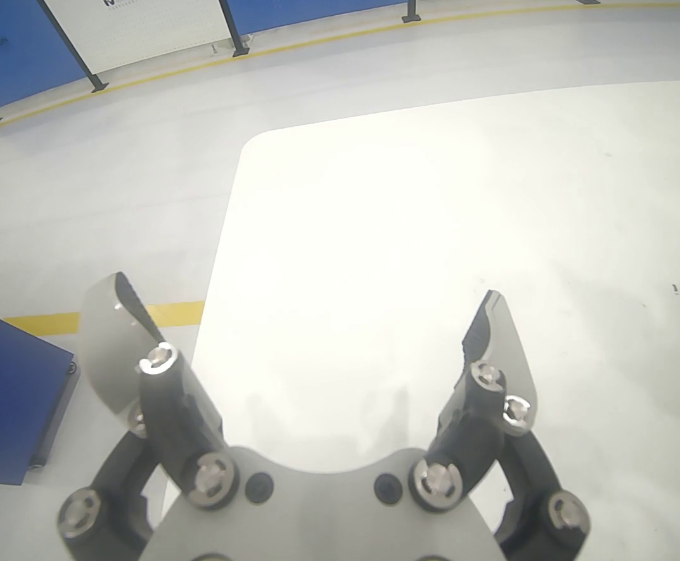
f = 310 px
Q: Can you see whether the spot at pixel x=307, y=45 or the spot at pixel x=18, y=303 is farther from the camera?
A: spot at pixel x=307, y=45
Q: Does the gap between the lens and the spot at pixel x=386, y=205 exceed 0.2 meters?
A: Yes
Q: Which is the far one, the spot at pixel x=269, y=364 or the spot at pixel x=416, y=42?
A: spot at pixel x=416, y=42
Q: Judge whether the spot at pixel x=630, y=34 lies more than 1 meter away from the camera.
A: Yes
